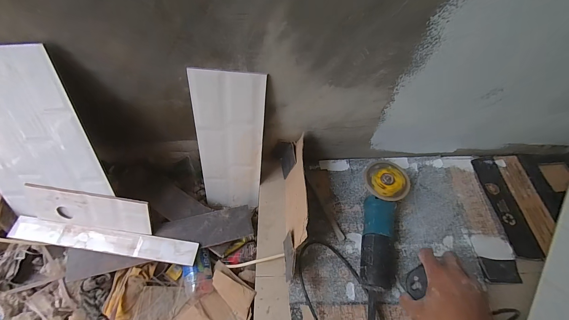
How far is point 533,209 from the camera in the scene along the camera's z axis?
0.60 metres

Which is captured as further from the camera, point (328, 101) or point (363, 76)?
point (328, 101)

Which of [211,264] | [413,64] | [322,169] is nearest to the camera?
[413,64]

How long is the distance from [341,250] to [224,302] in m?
0.28

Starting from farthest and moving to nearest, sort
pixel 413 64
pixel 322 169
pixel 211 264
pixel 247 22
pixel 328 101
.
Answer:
1. pixel 322 169
2. pixel 211 264
3. pixel 328 101
4. pixel 413 64
5. pixel 247 22

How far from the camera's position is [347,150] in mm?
677

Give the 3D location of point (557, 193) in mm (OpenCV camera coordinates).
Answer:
(642, 79, 615)

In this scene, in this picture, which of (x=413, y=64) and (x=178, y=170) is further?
(x=178, y=170)

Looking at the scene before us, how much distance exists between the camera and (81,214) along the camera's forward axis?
57.8 cm

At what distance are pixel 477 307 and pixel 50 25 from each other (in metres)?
0.72

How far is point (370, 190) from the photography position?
22.72 inches

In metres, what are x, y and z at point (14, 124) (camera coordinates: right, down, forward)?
(-0.501, -0.065, 0.484)

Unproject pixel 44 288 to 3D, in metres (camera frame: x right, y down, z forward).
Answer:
(-0.532, 0.285, 0.581)

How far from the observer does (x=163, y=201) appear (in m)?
0.67

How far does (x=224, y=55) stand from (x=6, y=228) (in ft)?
2.08

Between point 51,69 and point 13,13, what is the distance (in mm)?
81

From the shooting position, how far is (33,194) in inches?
22.00

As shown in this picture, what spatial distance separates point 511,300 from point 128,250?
2.621 feet

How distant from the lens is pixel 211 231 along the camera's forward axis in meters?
0.62

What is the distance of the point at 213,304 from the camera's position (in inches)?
22.47

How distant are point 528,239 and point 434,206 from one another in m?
0.20

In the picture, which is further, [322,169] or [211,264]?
[322,169]

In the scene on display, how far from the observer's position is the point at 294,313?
0.52 meters
